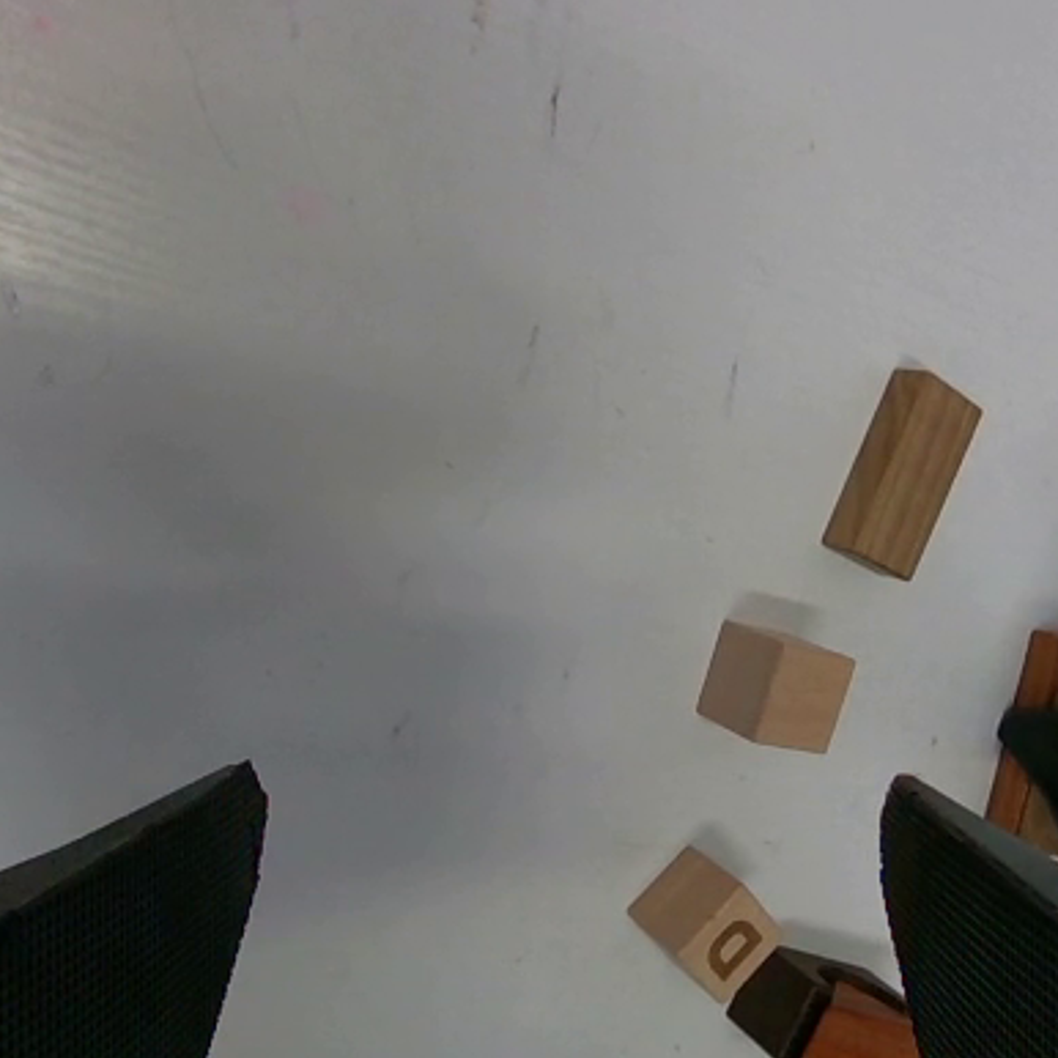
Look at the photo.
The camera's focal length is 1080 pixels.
width of the plain tan cube near [771, 686]? [inches] About 1.6 in
